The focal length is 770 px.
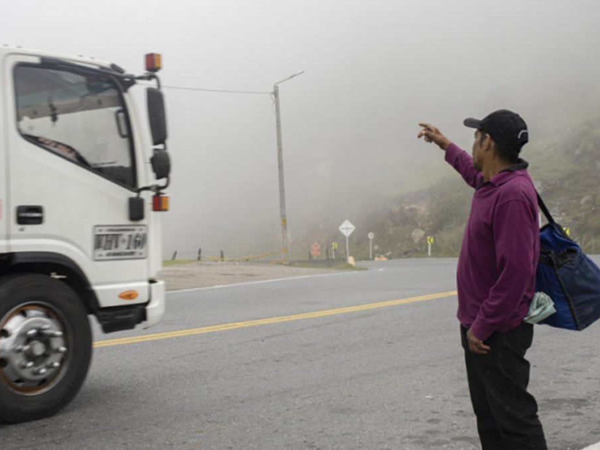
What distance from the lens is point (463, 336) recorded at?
3707 millimetres

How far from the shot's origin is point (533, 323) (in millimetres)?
3464

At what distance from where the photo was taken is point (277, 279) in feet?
67.2

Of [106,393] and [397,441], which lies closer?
[397,441]

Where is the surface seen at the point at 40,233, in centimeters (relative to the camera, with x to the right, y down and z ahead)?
(-185, 6, 546)

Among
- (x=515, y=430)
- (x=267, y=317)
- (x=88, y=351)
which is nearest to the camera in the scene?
(x=515, y=430)

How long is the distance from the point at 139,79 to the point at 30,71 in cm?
99

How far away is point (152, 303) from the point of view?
6.28m

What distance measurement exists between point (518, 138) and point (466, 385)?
3.49 metres

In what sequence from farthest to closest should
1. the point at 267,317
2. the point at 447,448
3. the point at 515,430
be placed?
the point at 267,317, the point at 447,448, the point at 515,430

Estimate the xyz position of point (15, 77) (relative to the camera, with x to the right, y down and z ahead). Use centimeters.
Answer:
(-202, -105, 543)

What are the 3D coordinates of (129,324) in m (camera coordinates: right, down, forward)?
(-1.36, 0.79, 6.08)

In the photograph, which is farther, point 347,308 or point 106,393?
point 347,308

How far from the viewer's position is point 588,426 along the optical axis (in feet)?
17.0

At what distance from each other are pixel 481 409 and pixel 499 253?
2.73 feet

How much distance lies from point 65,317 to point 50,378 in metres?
0.44

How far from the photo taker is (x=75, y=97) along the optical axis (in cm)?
586

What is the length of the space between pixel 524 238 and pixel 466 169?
907mm

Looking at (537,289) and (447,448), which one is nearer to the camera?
(537,289)

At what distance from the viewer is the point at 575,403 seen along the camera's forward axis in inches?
229

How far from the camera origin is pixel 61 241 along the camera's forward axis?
18.3 feet

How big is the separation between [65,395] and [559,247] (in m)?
3.63

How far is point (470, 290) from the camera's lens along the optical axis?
11.7ft
